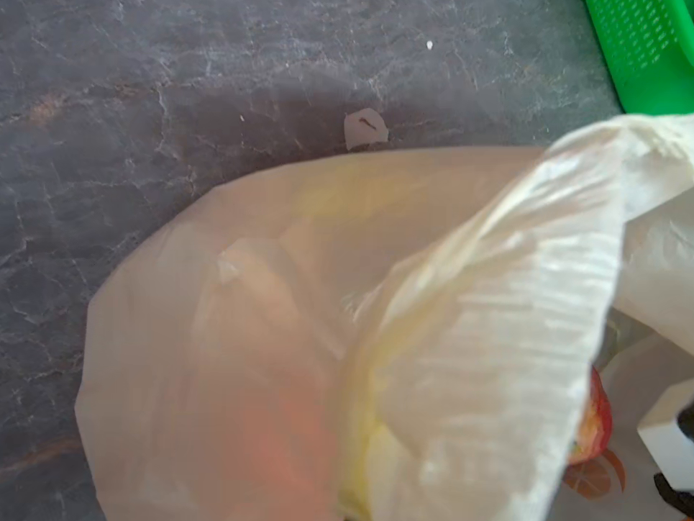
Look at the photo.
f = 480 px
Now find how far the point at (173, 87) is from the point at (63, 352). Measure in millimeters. Roughly 158 mm in a straight line.
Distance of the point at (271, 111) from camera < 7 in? no
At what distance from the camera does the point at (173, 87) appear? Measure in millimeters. About 308 mm.
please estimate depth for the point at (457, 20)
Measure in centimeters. Depth: 40.3 cm.
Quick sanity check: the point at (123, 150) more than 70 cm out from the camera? no
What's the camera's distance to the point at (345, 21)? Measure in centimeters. Close to 36.6 cm.
